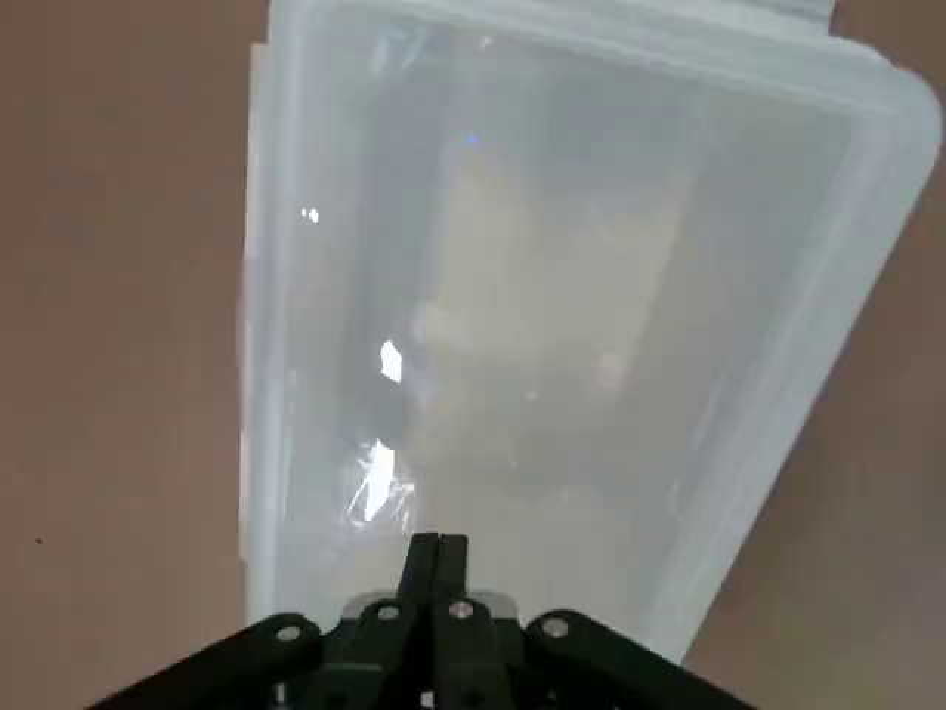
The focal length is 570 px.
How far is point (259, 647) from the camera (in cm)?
9.9
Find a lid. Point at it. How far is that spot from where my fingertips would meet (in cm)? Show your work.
Where the fingertips would meet: pixel (443, 558), depth ≈ 15.6 cm
Lid: pixel (562, 296), depth ≈ 25.4 cm
Ahead = object depth − fingertip depth = 25.4 − 15.6 = 9.8 cm
Right of the fingertips ≈ 4.7 cm
Down from the fingertips ≈ -8.2 cm
Total distance = √(ahead² + right² + down²) = √(9.8² + 4.7² + (-8.2)²) = 13.6 cm
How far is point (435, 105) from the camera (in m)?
0.229
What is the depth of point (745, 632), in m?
0.359
